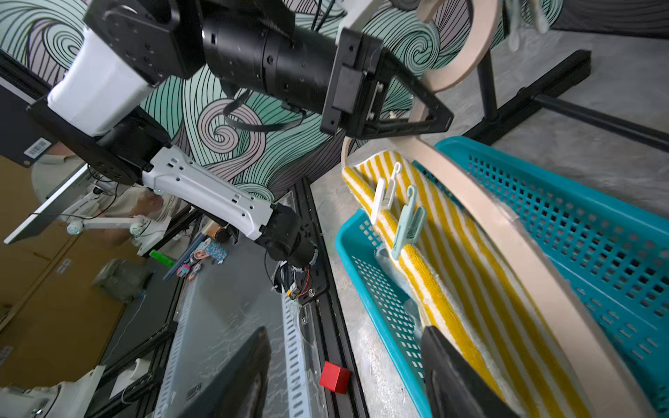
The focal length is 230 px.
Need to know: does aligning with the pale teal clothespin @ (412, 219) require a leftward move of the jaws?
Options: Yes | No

No

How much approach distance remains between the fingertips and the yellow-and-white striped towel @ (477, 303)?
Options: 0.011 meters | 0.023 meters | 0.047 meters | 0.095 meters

0.095 meters

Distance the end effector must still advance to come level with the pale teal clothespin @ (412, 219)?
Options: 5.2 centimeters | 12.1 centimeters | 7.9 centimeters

12.1 centimeters

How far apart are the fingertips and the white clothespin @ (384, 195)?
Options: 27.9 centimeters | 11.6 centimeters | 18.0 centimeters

18.0 centimeters

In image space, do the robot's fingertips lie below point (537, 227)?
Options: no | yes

yes

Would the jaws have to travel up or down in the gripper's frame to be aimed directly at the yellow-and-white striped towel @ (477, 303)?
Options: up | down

down

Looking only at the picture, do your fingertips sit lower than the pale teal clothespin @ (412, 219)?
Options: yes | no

yes

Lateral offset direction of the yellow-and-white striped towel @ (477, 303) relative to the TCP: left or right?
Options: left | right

right

